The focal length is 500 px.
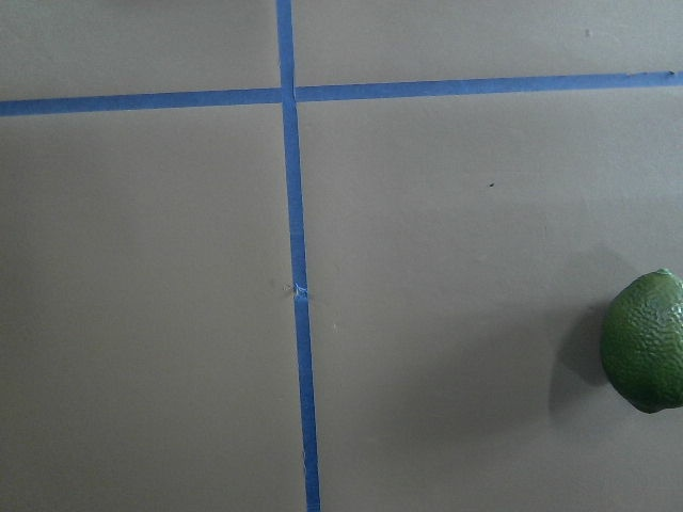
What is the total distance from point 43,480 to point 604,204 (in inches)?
17.28

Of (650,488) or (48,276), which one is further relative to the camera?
(650,488)

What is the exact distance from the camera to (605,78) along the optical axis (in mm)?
339

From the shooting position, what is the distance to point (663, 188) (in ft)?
1.140

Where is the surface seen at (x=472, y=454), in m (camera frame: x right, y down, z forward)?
(0.094, 0.141, 0.358)

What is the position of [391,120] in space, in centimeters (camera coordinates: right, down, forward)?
(3.3, -9.4, 33.7)

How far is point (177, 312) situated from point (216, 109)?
140mm

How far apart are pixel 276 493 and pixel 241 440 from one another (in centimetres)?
4.7

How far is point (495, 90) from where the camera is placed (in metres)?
0.337

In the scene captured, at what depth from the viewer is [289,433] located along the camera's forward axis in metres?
0.351

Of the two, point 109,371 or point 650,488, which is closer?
point 109,371

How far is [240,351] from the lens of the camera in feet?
1.132

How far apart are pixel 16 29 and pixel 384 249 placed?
0.283 meters

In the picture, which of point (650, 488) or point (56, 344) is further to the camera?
point (650, 488)

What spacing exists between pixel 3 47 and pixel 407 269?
305 millimetres

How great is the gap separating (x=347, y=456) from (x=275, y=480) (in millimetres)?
54

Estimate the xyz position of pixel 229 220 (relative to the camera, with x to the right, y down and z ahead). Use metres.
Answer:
(-0.076, -0.026, 0.338)

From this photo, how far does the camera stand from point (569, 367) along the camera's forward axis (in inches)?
14.00

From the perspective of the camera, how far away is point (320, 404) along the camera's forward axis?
35.1 cm

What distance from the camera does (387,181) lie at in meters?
0.340

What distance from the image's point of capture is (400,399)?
0.353 metres
